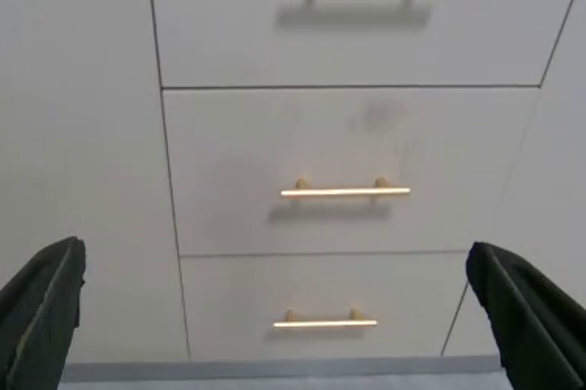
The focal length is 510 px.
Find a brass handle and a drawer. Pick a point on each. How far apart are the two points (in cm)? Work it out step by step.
Brass handle: at (356, 320), depth ≈ 79.9 cm
Drawer: at (425, 137), depth ≈ 59.4 cm
Difference in the image plane ≈ 23.9 cm
Depth difference = 79.9 - 59.4 = 20.5 cm
Total distance = sqrt(difference in the image plane^2 + depth difference^2) = sqrt(23.9^2 + 20.5^2) = 31.5 cm
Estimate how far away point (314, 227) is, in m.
0.676
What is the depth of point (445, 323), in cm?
82.0
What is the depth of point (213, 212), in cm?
65.1
